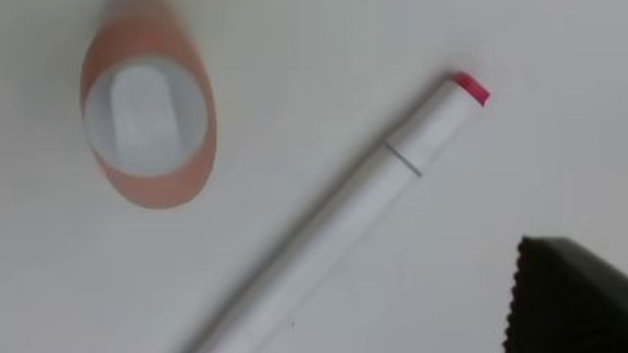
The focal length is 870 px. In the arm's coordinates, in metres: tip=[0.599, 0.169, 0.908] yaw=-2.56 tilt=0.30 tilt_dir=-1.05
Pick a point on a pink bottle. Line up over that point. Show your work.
Pink bottle: at (149, 102)
Spot straight below the gripper: (204, 100)
Offset right in the picture ≈ -0.012 m
Offset up in the picture ≈ 0.016 m
Picture right, in the arm's axes = (cos(yaw), sin(yaw)) = (cos(-2.56), sin(-2.56)) = (-0.836, -0.549)
Picture up, in the arm's axes = (-sin(yaw), cos(yaw)) = (0.549, -0.836)
Move = offset right × picture right + offset up × picture up = -0.012 × (-0.836, -0.549) + 0.016 × (0.549, -0.836) = (0.019, -0.007) m
New position = tip + move = (0.599, 0.169) + (0.019, -0.007) = (0.618, 0.162) m
Distance to move = √(0.019² + (-0.007)²) = 0.02025 m
Lined up already (within 0.02 m)? 0.02025 ≥ 0.02, so no
